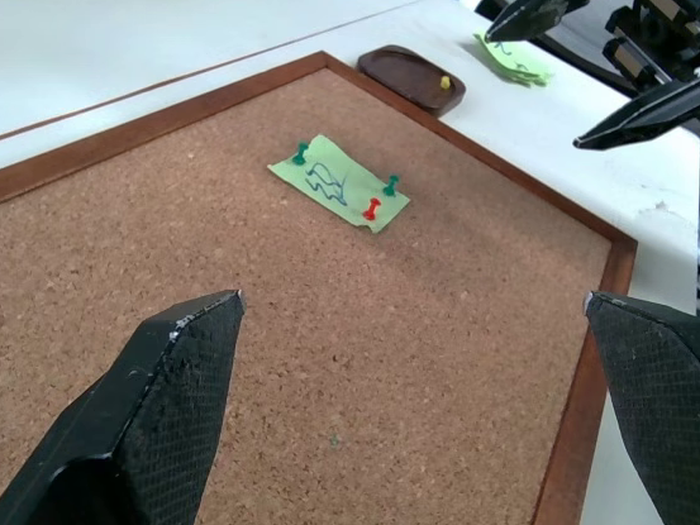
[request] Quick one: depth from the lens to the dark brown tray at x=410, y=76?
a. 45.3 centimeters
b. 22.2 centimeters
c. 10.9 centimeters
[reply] a
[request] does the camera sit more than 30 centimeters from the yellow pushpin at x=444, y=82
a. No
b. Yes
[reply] b
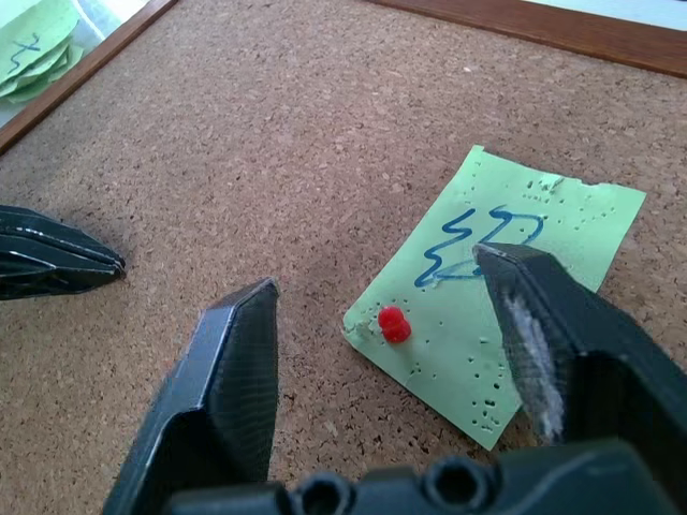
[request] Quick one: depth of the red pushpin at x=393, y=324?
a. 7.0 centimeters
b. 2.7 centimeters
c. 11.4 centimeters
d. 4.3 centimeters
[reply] c
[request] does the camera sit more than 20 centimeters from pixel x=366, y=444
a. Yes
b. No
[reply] b
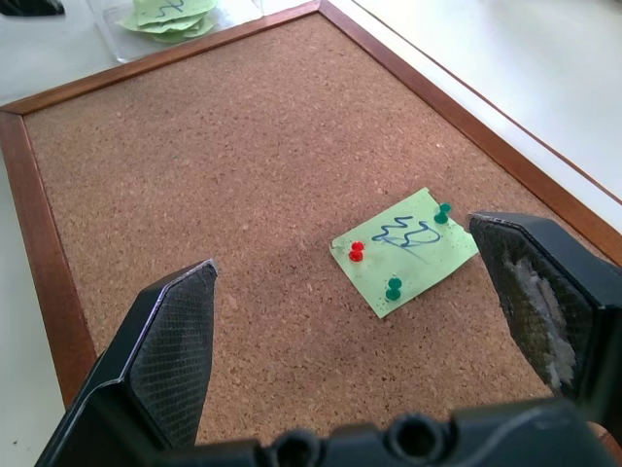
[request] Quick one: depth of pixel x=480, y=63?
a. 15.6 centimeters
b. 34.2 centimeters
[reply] b
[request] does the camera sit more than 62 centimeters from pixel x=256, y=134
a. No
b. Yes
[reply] a
